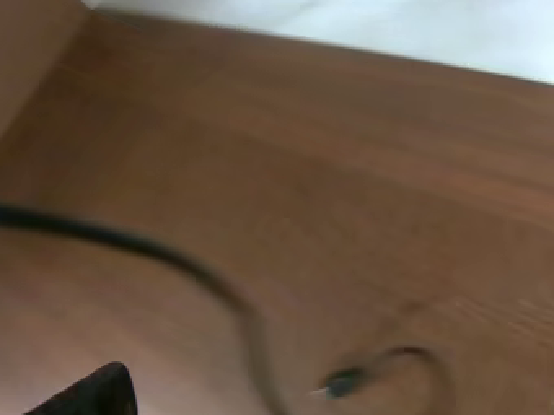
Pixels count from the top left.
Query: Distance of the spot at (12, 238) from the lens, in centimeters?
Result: 83.6
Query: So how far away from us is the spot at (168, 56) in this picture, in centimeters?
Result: 84.5
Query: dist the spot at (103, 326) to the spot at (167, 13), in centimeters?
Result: 51.4
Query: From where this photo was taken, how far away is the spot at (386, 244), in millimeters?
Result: 518
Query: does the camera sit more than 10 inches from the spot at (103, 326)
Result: Yes
